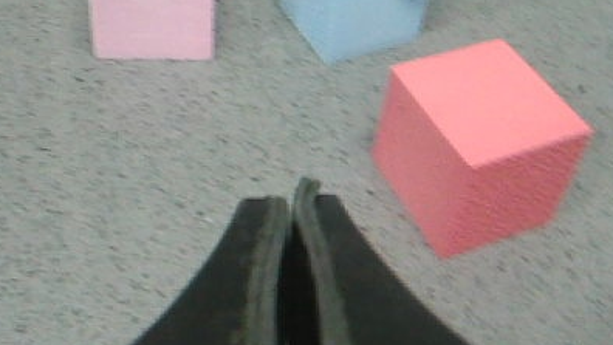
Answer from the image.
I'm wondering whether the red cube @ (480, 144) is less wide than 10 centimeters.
yes

